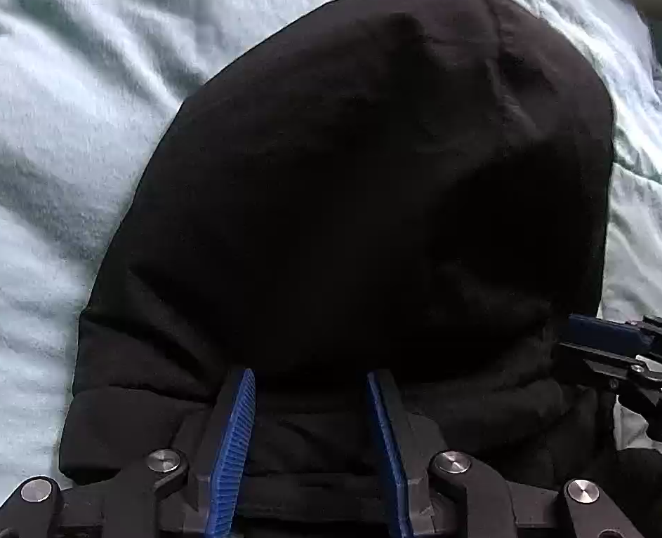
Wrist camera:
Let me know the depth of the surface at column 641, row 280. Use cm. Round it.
Roughly 30 cm.
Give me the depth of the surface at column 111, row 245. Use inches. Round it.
Looks like 4 in.
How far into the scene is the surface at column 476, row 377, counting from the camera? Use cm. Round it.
Close to 14 cm.
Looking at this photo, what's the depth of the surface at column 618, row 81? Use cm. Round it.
Roughly 37 cm from the viewpoint.
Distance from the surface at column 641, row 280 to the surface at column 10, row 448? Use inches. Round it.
Best guess: 16 in.
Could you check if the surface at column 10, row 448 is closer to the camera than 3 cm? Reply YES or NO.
NO
